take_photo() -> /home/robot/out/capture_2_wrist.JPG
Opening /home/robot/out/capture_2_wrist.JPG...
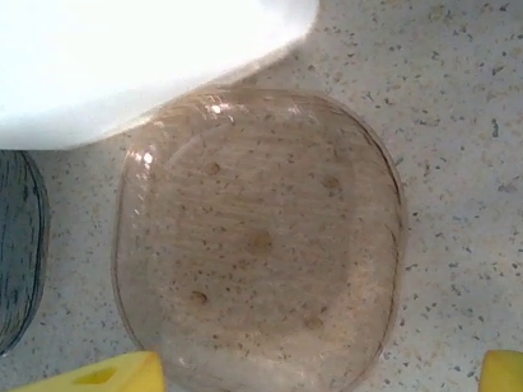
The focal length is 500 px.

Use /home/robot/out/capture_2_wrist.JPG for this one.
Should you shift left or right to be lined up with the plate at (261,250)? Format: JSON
{"estimate": "left"}
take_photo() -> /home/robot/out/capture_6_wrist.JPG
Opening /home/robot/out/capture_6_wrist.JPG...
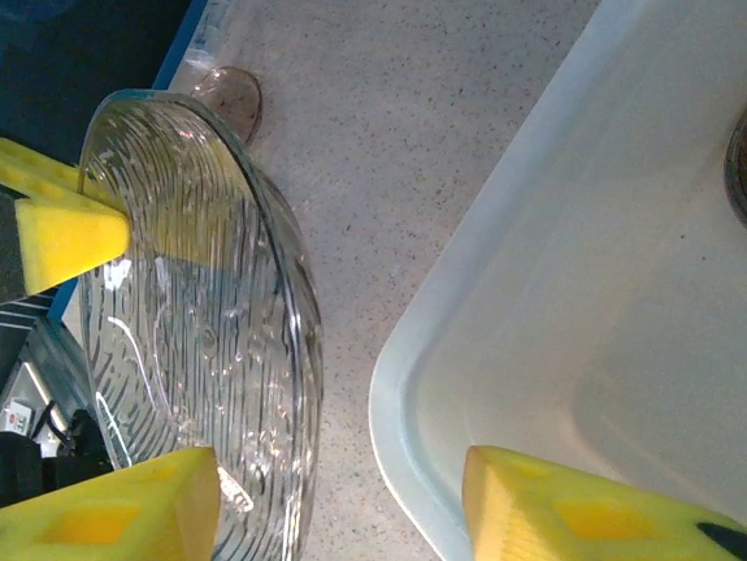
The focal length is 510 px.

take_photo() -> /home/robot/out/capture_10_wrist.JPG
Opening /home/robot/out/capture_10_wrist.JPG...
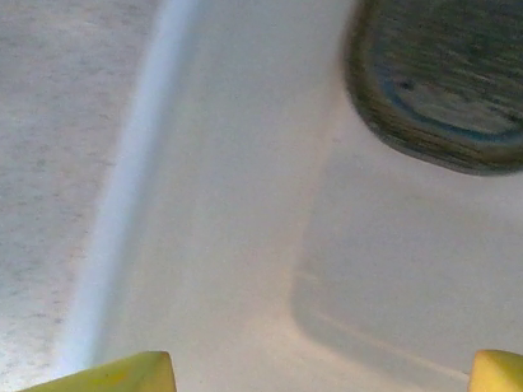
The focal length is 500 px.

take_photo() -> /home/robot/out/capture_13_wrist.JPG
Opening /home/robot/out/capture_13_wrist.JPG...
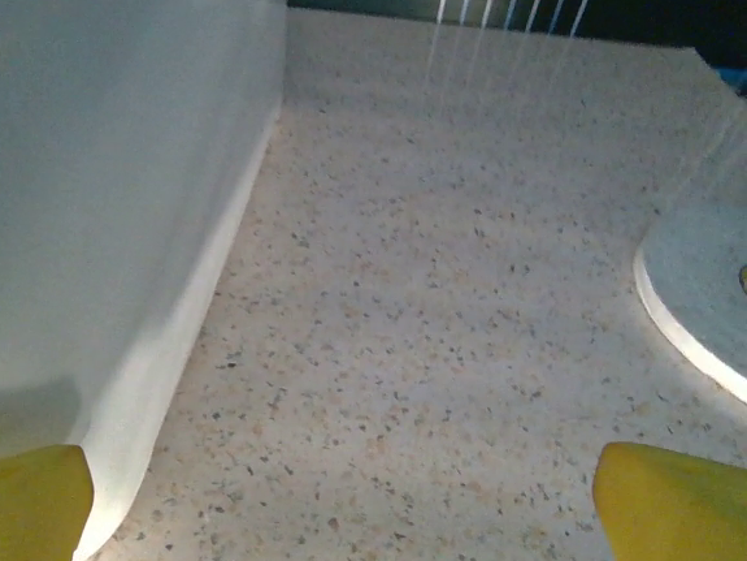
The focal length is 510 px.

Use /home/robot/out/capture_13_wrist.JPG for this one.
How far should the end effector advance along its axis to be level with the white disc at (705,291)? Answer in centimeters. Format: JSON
{"estimate_cm": 12.3}
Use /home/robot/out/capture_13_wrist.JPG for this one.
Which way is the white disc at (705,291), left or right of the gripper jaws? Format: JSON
{"estimate": "right"}
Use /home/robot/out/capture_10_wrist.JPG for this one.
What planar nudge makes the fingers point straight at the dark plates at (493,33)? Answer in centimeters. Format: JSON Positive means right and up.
{"right_cm": 10.1, "up_cm": 2.7}
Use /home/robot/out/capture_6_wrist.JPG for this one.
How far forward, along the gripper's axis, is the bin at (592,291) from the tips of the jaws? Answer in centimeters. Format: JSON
{"estimate_cm": 21.0}
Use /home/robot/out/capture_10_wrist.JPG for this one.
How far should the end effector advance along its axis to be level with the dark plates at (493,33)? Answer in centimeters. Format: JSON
{"estimate_cm": 22.9}
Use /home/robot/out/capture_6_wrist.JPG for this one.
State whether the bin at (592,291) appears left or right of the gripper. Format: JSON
{"estimate": "right"}
